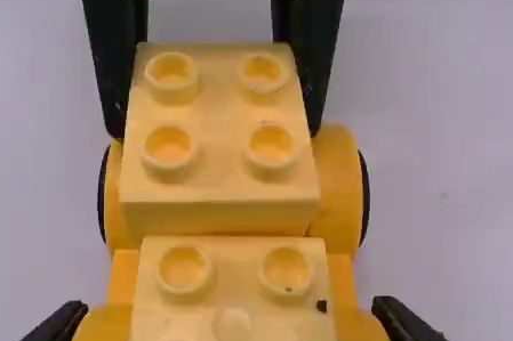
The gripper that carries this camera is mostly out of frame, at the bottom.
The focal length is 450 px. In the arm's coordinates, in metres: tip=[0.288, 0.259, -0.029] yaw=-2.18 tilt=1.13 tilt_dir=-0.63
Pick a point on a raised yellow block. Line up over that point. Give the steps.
Raised yellow block: pixel (219, 209)
Going straight down, the gripper lands at: (234, 325)
Gap right in the picture ≈ -0.003 m
Gap up in the picture ≈ 0.009 m
Picture right, in the arm's axes = (cos(yaw), sin(yaw)) = (cos(-2.18), sin(-2.18)) = (-0.572, -0.820)
Picture up, in the arm's axes = (-sin(yaw), cos(yaw)) = (0.820, -0.572)
Move = gap right · picture right + gap up · picture up = -0.003 · (-0.572, -0.820) + 0.009 · (0.820, -0.572) = (0.009, -0.003) m
New position = tip + move = (0.288, 0.259) + (0.009, -0.003) = (0.297, 0.256) m
Length of the move = √(0.009² + (-0.003)²) = 0.009 m
Lined up to begin with (within 0.02 m)? 0.009 < 0.02, so yes
